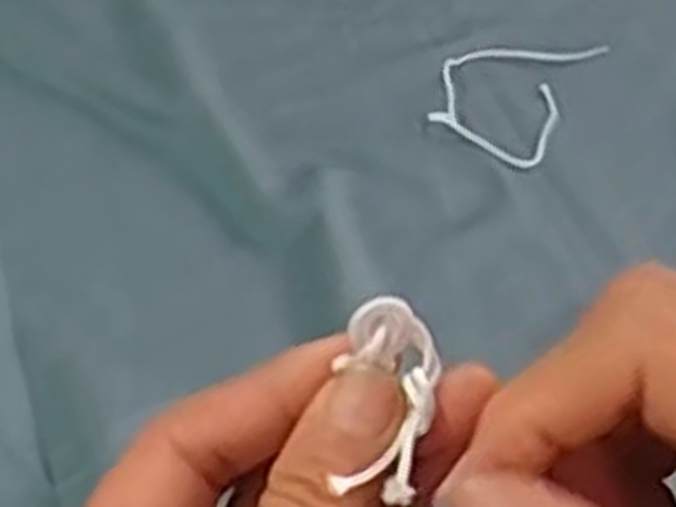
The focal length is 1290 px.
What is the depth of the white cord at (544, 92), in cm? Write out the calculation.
Edge pixels: (426, 120), (608, 47)
True size ≈ 10.7 cm
Size in the image = √((608 - 426)² + (120 - 47)²) = 196 px
Distance = focal length × true size / size in the image = 1290 × 10.7 / 196 = 70.4 cm
